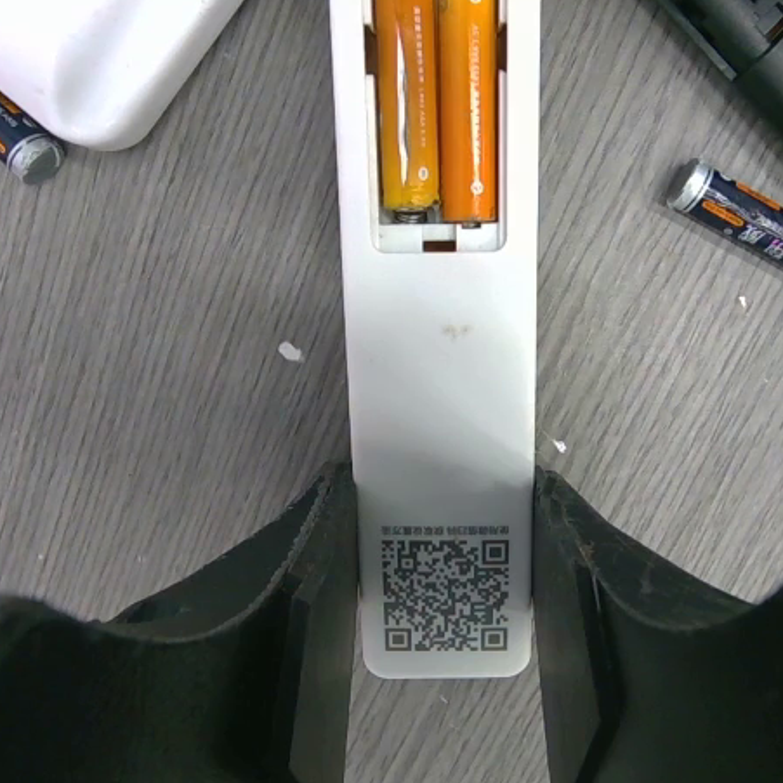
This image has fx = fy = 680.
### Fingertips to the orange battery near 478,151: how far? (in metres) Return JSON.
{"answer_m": 0.069}

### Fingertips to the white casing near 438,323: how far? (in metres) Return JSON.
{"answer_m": 0.041}

